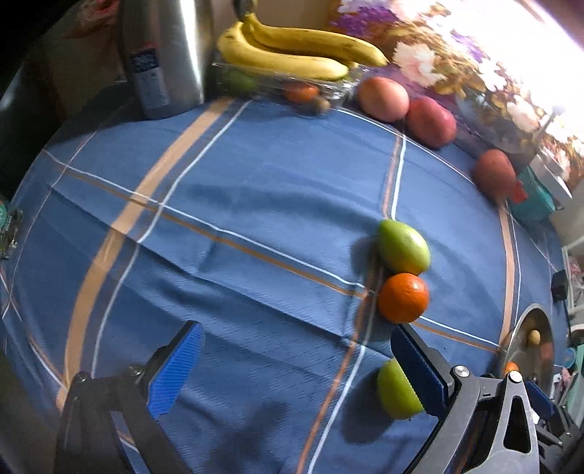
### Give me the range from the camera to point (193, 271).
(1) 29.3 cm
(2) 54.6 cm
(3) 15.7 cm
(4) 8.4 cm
3

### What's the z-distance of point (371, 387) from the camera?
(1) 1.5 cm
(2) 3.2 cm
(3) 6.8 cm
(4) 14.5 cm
4

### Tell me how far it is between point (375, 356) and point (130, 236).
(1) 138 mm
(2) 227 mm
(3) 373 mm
2

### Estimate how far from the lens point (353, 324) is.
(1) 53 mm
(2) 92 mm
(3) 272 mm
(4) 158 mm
4

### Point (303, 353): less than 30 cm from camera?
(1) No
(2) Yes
2

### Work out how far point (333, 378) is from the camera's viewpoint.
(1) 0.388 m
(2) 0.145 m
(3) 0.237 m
2

